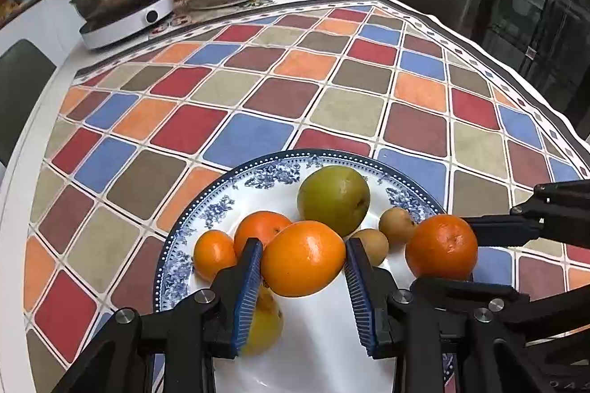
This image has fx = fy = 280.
What does the smooth orange at (302, 260) measure across?
Answer:
4 cm
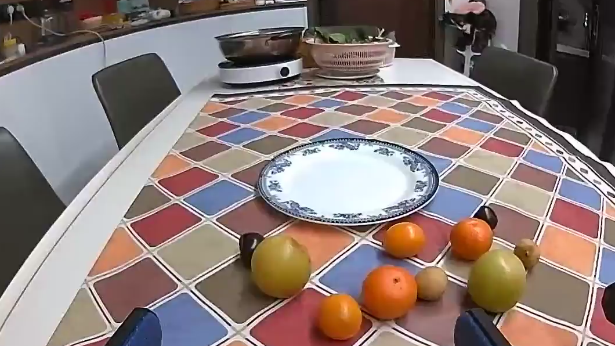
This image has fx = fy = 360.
What does the small orange at (390, 291) measure across?
Answer:
4 cm
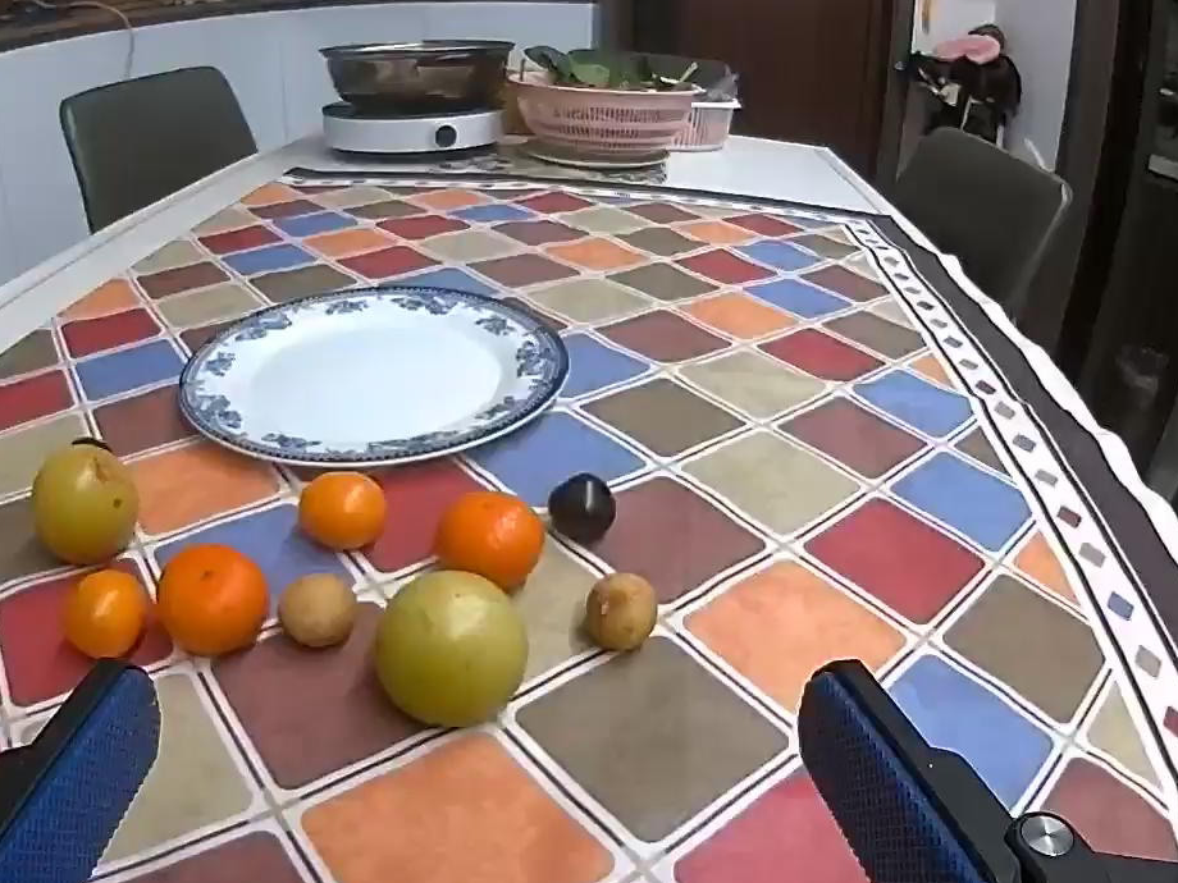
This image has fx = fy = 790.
What does the large green fruit at (448, 644) measure across?
Answer:
5 cm
